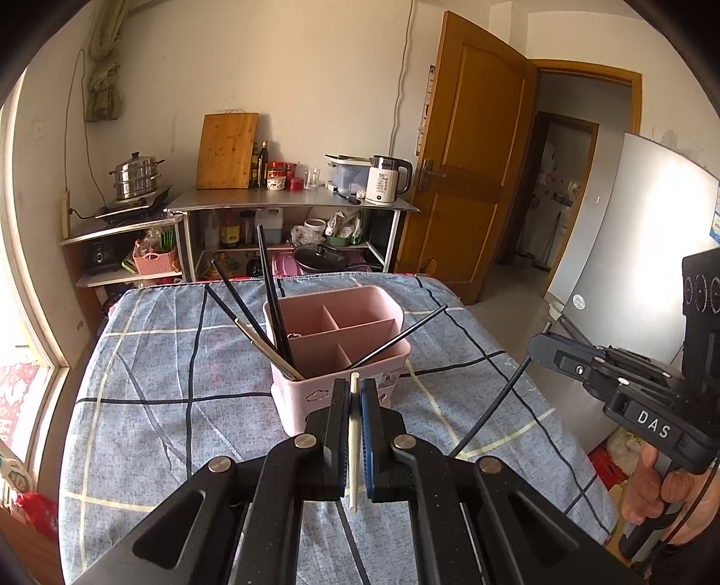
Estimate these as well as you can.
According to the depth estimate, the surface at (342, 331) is 0.30 meters from the camera.
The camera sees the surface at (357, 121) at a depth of 1.34 meters.
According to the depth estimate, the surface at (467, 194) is 1.46 meters from the camera.
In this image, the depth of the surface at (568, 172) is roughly 2.48 meters.
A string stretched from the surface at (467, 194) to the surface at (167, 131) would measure 1.80 meters.
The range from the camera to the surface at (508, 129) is 1.23 meters.
